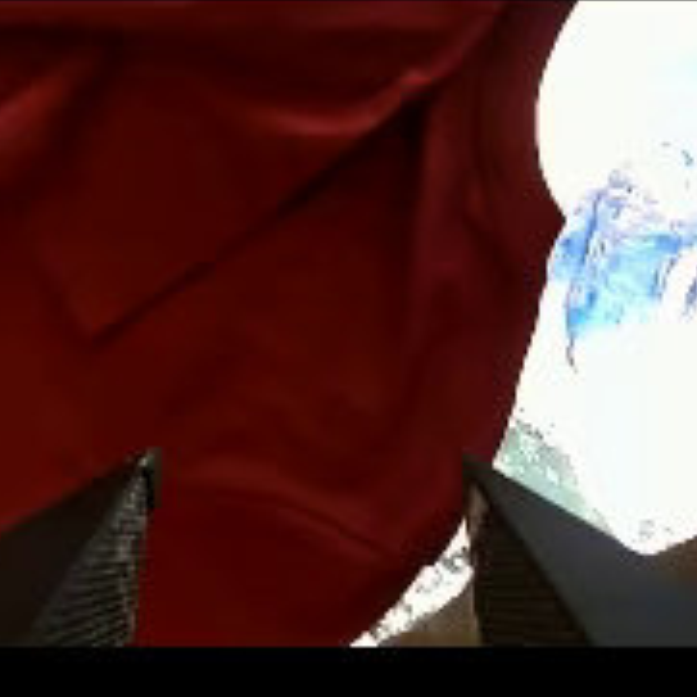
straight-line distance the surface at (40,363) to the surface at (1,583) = 345 millimeters.
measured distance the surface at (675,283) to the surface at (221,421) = 241 millimeters.
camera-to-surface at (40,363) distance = 434 millimeters.
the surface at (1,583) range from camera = 108 millimeters.
